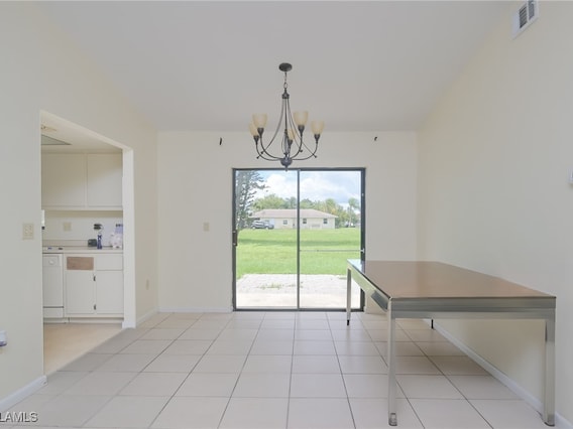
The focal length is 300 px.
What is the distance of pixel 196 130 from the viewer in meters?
4.15

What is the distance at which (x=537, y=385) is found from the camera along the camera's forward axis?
1983 millimetres

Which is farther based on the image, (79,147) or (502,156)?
(79,147)

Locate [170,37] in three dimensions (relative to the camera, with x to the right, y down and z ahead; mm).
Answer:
(-994, -1524, 2617)

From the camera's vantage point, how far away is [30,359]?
2.20 m

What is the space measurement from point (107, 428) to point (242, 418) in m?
0.81

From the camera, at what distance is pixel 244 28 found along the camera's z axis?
99.5 inches

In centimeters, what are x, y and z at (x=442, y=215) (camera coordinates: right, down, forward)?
(175, 1, 338)

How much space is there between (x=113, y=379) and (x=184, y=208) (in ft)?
7.35

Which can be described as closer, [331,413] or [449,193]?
[331,413]

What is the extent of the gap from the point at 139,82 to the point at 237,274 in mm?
2639

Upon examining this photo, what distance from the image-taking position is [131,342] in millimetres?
3153

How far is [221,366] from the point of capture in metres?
2.63

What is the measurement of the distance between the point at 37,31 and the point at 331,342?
3636mm

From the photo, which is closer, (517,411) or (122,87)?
(517,411)

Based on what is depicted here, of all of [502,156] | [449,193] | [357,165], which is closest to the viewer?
[502,156]

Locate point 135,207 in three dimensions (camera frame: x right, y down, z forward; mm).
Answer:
(-1781, -77, 3597)

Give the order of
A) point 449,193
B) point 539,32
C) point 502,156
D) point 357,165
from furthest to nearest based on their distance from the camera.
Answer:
point 357,165, point 449,193, point 502,156, point 539,32

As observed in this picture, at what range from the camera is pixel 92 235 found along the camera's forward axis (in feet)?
13.4

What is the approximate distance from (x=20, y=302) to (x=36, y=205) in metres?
0.69

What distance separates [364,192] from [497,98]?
2000 millimetres

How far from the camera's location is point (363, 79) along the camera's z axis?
3079mm

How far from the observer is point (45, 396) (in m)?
2.18
